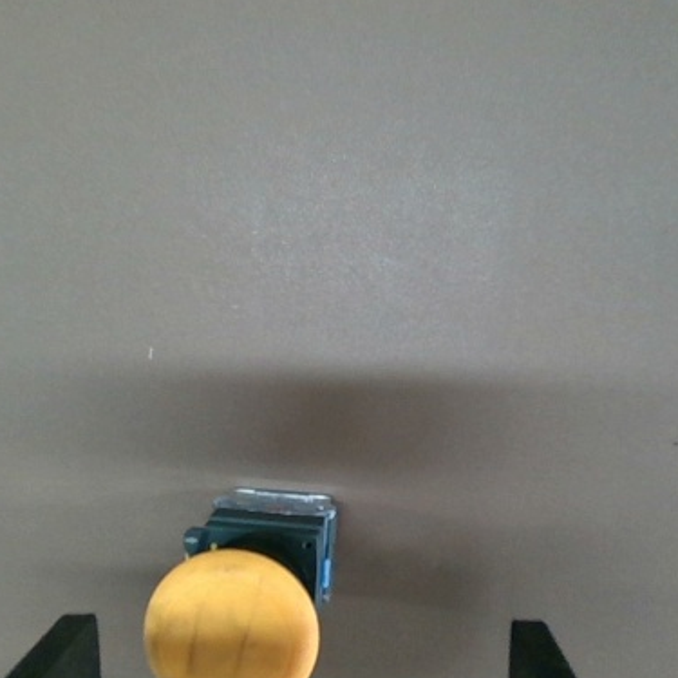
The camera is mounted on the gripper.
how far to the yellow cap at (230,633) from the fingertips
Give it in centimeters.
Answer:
~2.1 cm
